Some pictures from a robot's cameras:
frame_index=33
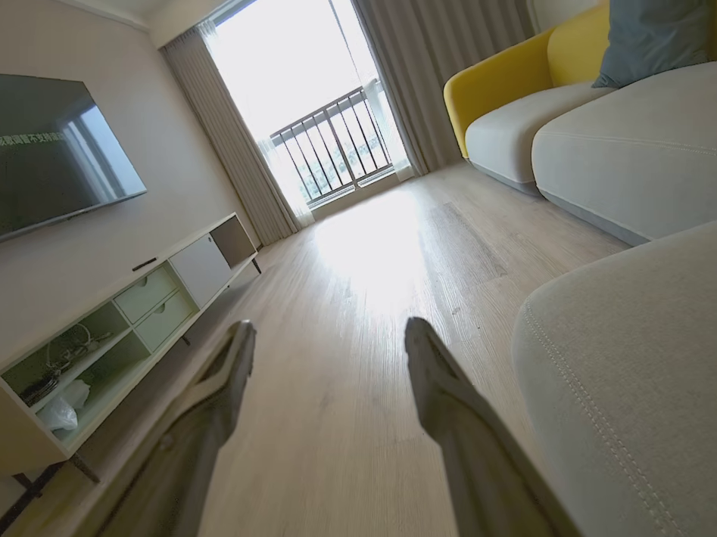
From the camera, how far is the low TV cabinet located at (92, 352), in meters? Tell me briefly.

1.30 metres, roughly.

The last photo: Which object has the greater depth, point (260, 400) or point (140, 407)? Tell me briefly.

Point (140, 407) is further.

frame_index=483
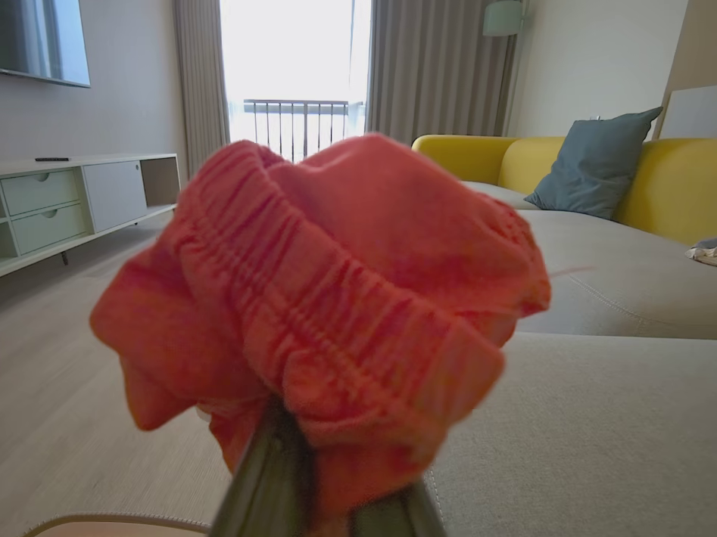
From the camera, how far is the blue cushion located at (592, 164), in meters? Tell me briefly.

1.50 metres from the camera.

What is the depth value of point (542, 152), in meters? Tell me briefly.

Point (542, 152) sits about 2.11 metres away.

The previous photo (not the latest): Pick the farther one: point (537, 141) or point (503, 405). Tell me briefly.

It's point (537, 141).

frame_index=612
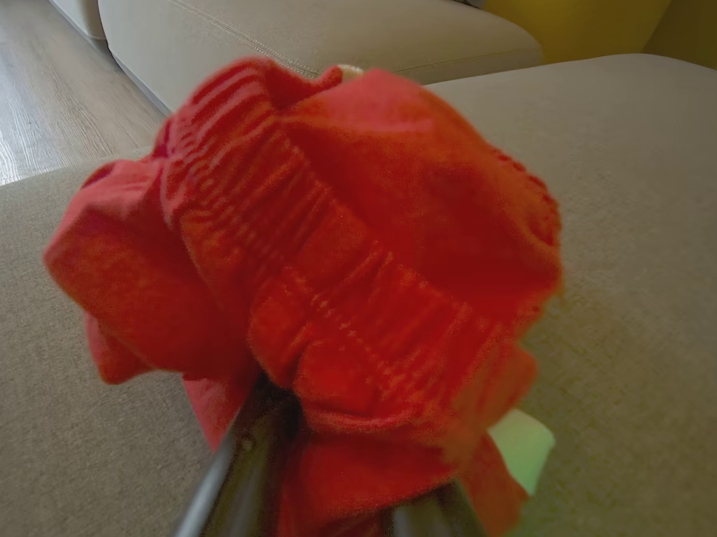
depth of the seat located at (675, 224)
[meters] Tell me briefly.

Roughly 0.23 metres.

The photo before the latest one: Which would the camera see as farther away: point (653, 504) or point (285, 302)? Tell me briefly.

Point (653, 504), I'd say.

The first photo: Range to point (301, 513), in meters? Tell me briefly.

It's roughly 0.76 metres from the lens.

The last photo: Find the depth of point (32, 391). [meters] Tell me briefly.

Its depth is about 0.13 metres.

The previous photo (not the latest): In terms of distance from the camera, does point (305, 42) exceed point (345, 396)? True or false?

True.

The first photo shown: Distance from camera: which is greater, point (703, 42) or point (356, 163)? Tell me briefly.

Farther: point (356, 163)

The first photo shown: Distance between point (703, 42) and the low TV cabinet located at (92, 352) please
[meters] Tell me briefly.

The distance is about 2.25 metres.

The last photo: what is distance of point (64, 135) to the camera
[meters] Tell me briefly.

Point (64, 135) sits about 0.90 metres away.

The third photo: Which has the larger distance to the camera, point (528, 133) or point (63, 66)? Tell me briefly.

I think point (63, 66).

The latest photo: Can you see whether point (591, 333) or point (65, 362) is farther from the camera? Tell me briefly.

Point (591, 333) is farther.

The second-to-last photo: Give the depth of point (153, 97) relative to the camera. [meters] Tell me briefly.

Close to 2.62 metres.

